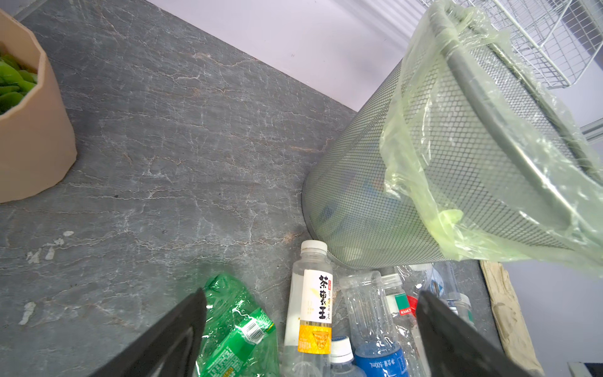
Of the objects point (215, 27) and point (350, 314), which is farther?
point (215, 27)

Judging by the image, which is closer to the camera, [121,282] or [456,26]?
[121,282]

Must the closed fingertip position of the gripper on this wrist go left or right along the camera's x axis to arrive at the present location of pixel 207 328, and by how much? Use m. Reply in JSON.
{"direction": "left", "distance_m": 0.099}

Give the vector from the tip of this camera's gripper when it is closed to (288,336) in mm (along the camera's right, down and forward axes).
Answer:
(-20, 123, 167)

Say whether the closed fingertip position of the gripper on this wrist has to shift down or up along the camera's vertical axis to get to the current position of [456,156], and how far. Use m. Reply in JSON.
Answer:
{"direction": "up", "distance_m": 0.070}

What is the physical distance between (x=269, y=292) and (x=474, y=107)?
294 millimetres

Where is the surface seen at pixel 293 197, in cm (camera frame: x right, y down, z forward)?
(-2.1, 2.1, 38.0)

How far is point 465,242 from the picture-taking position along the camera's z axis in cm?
17.7

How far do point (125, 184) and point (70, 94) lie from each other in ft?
0.450

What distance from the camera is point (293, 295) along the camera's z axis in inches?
11.11

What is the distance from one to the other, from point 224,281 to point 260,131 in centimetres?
25.5

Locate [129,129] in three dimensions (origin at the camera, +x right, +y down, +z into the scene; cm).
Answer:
(-24.6, -7.3, 29.6)

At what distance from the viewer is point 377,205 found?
0.787 feet

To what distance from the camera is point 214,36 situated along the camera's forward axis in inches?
17.48

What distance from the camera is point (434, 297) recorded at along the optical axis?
87 millimetres

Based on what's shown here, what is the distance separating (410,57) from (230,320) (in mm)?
309

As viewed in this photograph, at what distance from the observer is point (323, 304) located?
0.269 m

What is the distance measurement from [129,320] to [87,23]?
0.413m

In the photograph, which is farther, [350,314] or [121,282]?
[350,314]

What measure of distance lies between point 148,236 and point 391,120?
0.981 feet

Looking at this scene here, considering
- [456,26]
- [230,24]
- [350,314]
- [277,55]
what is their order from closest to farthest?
[456,26], [350,314], [230,24], [277,55]

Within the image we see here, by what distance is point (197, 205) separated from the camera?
0.979 ft

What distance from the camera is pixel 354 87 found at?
0.535 m

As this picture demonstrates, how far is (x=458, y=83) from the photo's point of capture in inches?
5.66

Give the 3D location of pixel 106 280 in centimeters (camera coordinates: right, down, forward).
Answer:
(-21.3, 9.5, 22.6)

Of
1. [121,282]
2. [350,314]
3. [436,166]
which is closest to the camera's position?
[436,166]

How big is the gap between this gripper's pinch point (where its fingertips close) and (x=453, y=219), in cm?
14.7
